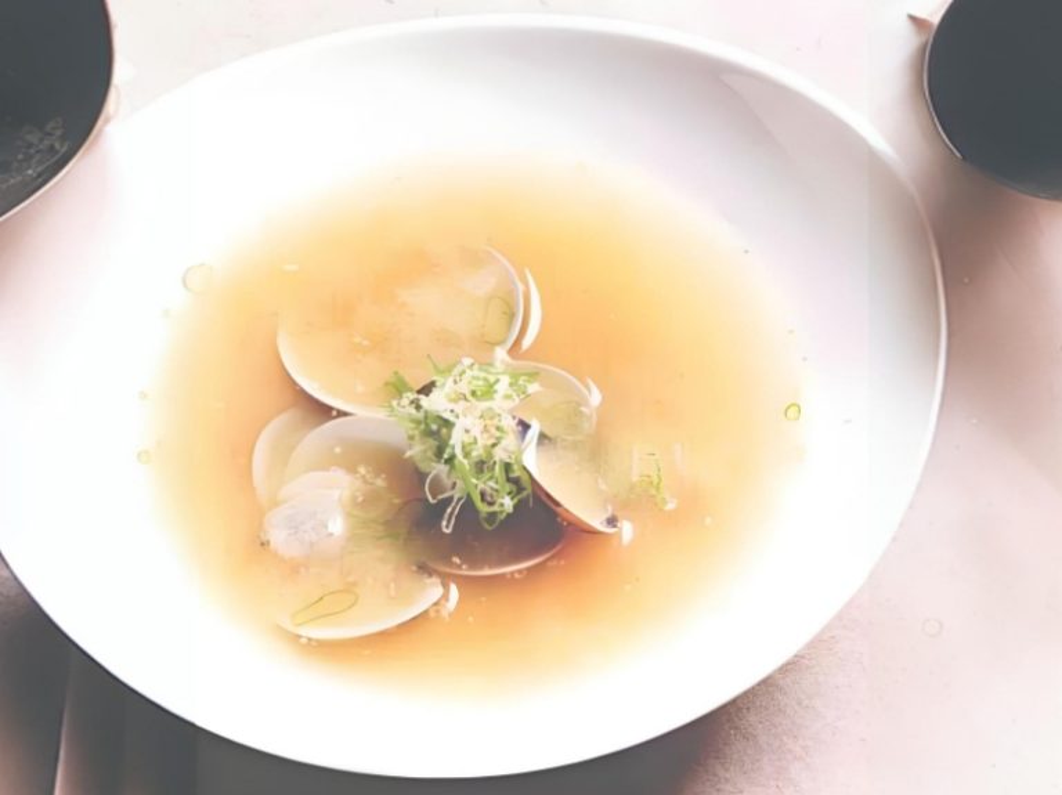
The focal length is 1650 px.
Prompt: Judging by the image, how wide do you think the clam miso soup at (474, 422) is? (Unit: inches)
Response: 6.1

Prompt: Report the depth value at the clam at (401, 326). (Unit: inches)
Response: 15.8

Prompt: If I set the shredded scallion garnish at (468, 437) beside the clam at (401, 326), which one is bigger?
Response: clam

